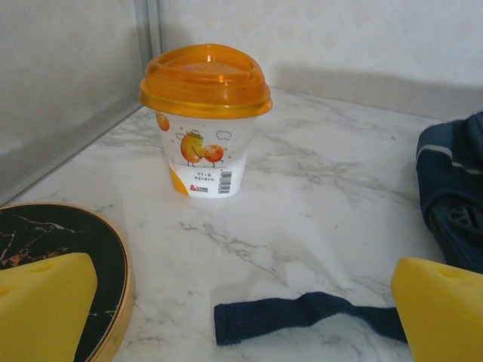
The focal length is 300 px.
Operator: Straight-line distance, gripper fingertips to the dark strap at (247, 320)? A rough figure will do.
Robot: 11 cm
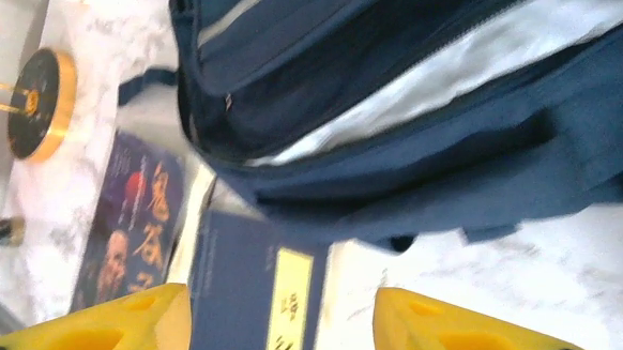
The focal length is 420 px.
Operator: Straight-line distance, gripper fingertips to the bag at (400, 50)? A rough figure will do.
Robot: 13 cm
